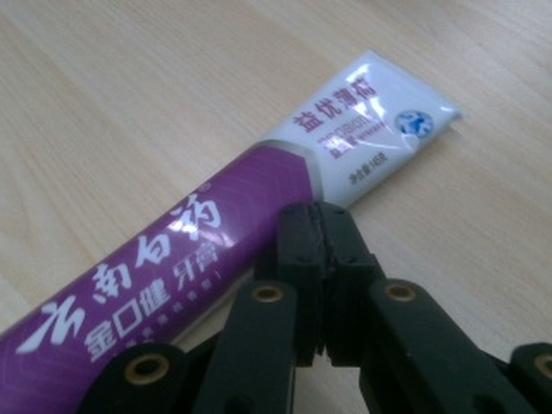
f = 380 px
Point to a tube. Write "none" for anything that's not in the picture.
(x=195, y=250)
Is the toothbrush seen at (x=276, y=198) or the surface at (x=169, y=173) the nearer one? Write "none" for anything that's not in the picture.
none
